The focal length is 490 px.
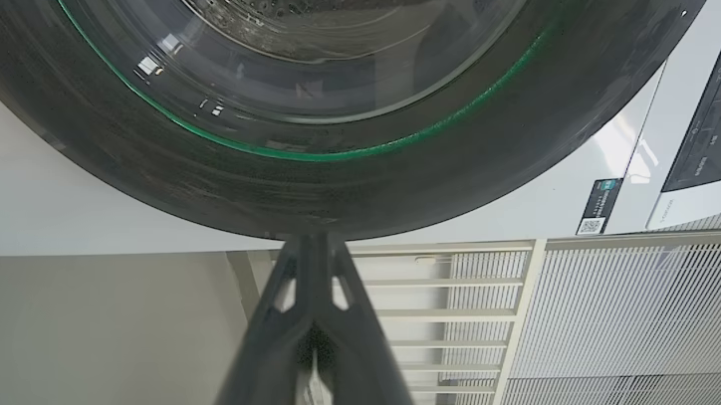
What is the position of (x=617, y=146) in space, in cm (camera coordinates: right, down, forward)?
(24.8, -5.4, 48.3)

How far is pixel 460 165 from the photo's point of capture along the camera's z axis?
1.386ft

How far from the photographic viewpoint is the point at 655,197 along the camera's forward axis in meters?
0.533

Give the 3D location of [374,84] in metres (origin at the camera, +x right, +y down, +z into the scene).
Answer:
(0.013, -0.105, 0.427)

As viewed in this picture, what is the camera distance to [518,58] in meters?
0.387

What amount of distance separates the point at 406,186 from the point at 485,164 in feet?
0.224

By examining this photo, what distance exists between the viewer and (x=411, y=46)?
1.365ft

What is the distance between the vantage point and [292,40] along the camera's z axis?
1.369 ft

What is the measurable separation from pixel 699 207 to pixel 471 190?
30.6cm

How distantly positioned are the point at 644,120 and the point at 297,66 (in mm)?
329

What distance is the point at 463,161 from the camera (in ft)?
1.381

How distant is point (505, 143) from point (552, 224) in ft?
0.531

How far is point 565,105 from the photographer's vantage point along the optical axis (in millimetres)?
391

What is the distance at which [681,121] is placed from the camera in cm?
48.1

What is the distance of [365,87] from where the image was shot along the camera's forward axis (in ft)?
1.404

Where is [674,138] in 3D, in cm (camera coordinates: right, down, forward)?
(30.6, -6.2, 49.0)
